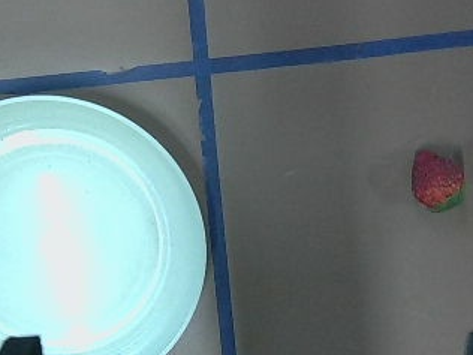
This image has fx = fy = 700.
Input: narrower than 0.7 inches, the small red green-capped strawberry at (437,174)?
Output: No.
